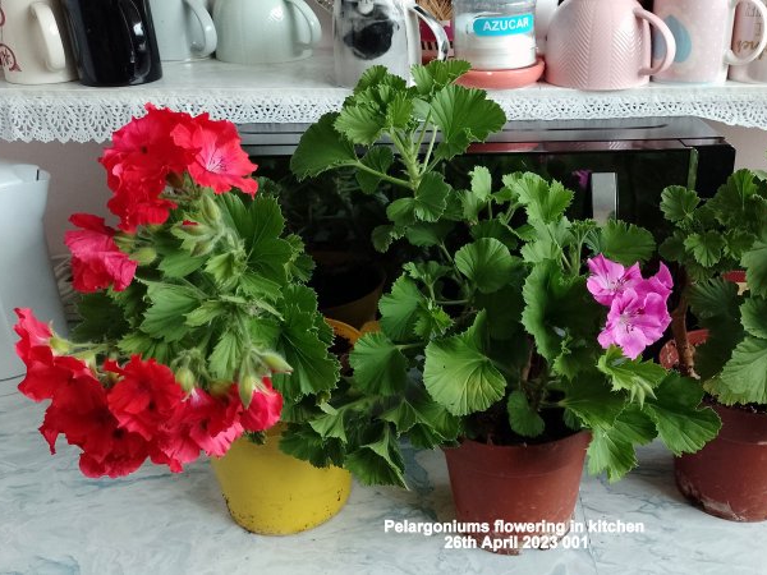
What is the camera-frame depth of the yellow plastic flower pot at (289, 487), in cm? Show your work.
Opposite edges: (215, 476), (352, 476)
Real size across the view ≈ 14.7 cm
Size in the image = 352 − 215 = 137 px
Focal length ≈ 770 px
Distance from the camera = focal length × real size ÷ size in the image = 770 × 14.7 ÷ 137 = 82.6 cm
